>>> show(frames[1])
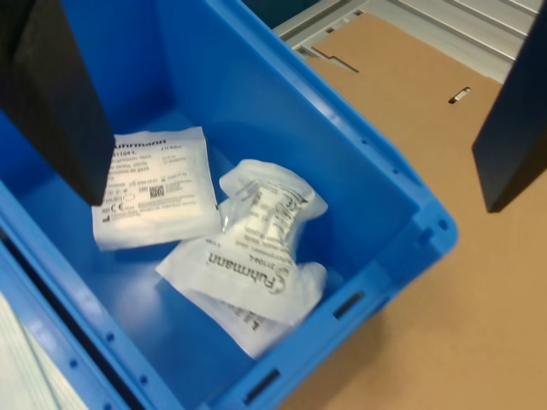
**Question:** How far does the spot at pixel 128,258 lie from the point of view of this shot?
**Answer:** about 33 centimeters

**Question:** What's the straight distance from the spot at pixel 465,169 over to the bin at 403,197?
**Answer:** about 18 centimeters

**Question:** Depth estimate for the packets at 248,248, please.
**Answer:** about 30 centimeters

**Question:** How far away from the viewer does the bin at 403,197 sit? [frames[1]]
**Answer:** about 24 centimeters

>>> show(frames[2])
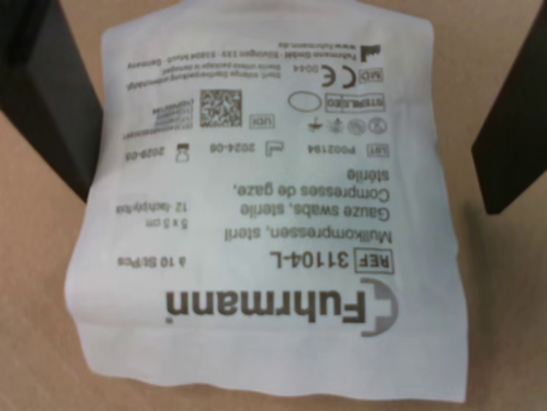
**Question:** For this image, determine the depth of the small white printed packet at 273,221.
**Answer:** about 9 centimeters

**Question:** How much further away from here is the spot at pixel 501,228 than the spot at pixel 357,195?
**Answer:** about 3 centimeters

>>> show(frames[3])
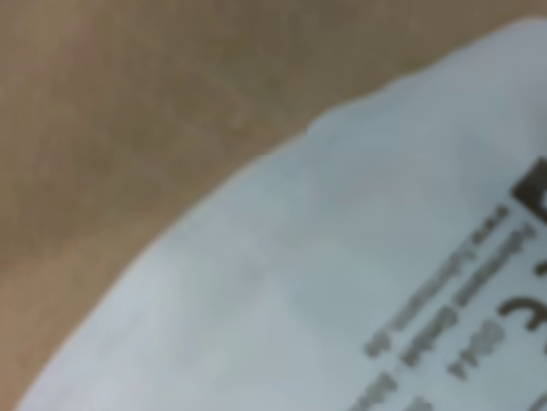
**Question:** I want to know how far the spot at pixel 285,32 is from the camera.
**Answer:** about 13 centimeters

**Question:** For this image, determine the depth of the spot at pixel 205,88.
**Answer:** about 13 centimeters

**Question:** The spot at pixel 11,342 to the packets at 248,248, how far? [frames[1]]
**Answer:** about 14 centimeters

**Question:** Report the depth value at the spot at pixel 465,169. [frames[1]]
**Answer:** about 40 centimeters

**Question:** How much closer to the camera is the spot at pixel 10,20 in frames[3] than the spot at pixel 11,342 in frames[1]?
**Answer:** 17 centimeters

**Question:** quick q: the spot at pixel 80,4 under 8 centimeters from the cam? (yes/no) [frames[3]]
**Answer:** no

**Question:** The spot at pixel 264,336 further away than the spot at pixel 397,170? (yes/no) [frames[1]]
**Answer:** yes

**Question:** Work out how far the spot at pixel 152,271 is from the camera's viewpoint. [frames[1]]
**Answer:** about 32 centimeters

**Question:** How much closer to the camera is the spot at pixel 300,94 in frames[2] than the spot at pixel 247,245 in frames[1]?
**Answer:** 19 centimeters

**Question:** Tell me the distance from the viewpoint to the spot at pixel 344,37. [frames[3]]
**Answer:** about 13 centimeters

